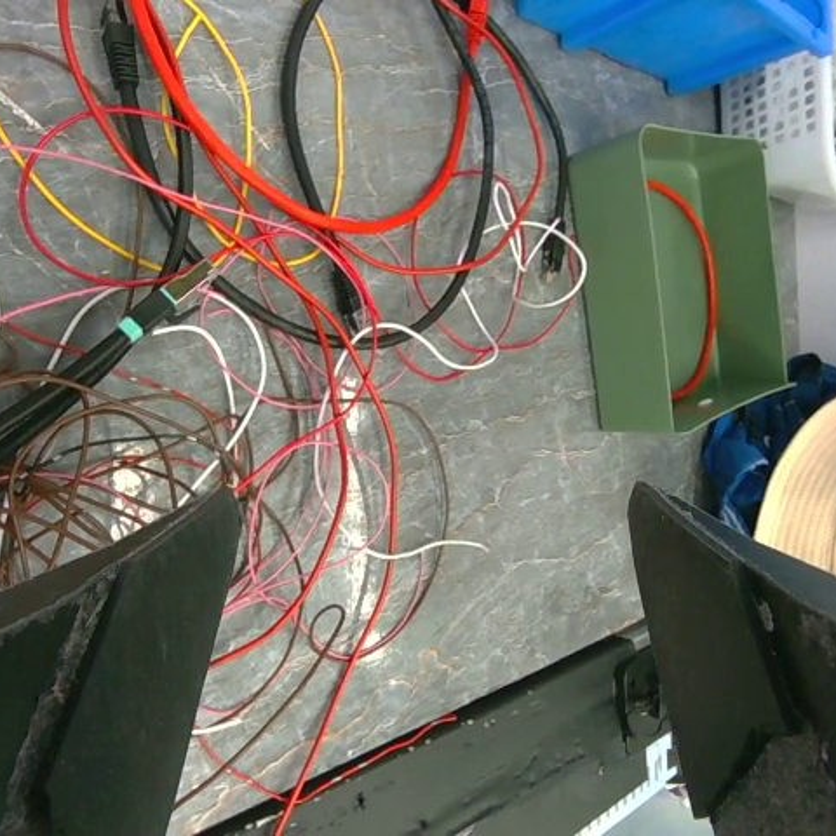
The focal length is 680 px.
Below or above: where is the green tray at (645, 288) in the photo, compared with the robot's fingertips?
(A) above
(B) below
A
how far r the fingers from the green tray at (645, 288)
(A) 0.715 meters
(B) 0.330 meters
B
